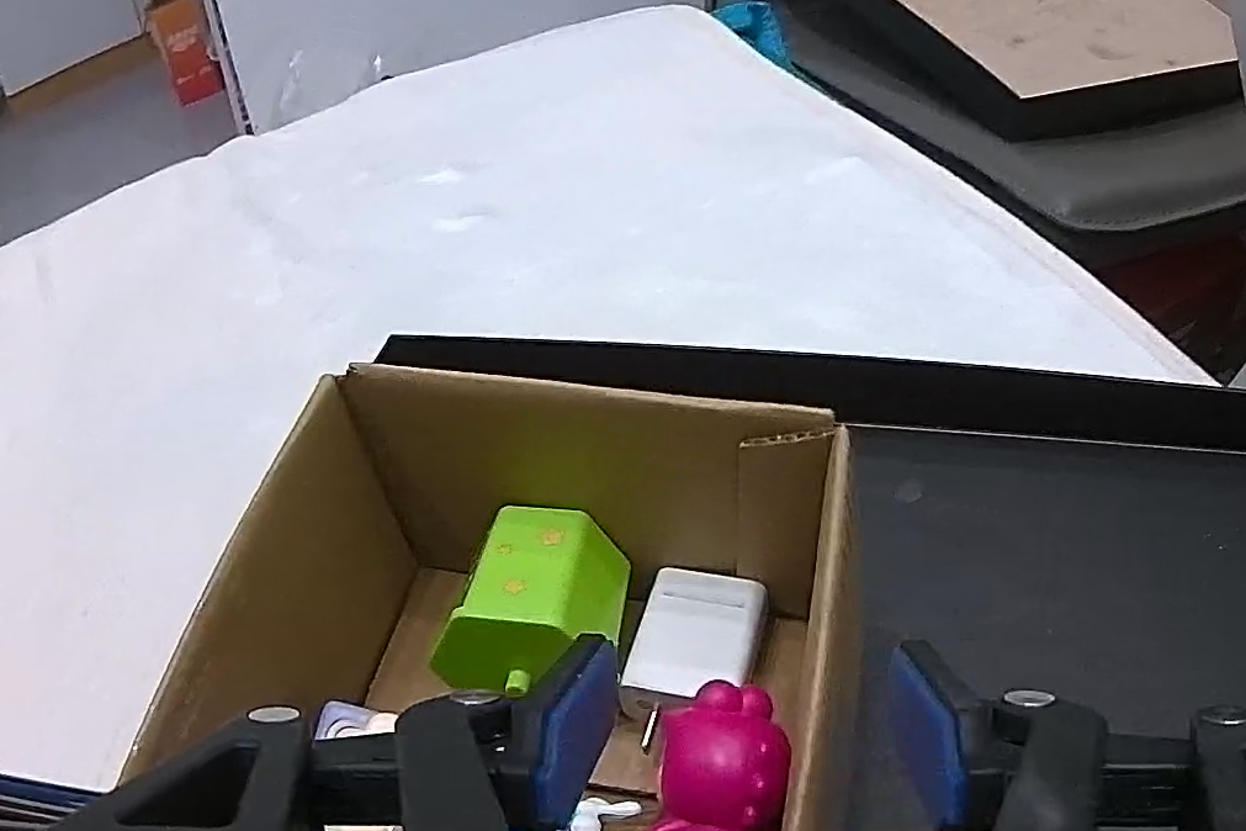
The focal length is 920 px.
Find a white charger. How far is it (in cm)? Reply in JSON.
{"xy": [695, 629], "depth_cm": 27.3}
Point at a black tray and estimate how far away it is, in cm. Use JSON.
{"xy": [1093, 583], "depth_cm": 31.0}
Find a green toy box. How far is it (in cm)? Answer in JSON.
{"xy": [534, 596], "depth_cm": 24.6}
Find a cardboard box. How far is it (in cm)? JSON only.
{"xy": [280, 557], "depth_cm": 22.7}
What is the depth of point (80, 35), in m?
1.93
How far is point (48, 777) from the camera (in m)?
0.25
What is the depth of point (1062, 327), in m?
0.41
